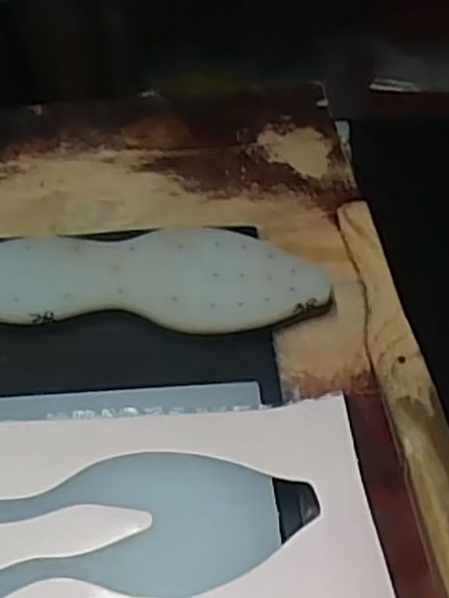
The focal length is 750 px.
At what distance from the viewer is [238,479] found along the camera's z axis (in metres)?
0.46

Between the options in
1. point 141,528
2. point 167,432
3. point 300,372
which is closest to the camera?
point 141,528

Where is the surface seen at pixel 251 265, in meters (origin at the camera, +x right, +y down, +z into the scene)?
(0.020, -0.025, 0.586)

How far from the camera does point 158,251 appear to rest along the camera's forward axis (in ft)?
1.94

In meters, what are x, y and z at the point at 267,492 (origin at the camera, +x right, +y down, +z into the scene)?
(0.026, 0.117, 0.453)

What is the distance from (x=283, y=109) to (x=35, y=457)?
47.7 cm

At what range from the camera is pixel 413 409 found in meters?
0.51

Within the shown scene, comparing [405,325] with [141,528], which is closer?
[141,528]

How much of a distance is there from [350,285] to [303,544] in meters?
0.26

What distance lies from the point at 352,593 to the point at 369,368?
0.655ft

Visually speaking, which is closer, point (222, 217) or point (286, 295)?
point (286, 295)

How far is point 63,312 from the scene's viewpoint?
1.866 ft

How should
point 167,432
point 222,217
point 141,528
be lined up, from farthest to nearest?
point 222,217 → point 167,432 → point 141,528

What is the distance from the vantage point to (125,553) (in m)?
0.42

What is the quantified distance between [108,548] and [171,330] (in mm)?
189

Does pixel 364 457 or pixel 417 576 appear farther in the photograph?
pixel 364 457

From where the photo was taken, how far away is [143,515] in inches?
17.24

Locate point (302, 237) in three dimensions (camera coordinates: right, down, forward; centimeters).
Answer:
(6.6, -5.1, 66.0)

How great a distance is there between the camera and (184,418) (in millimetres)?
487

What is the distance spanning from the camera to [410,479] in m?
0.47

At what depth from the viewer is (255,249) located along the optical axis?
0.60m

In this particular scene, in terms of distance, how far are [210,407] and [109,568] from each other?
0.417 ft
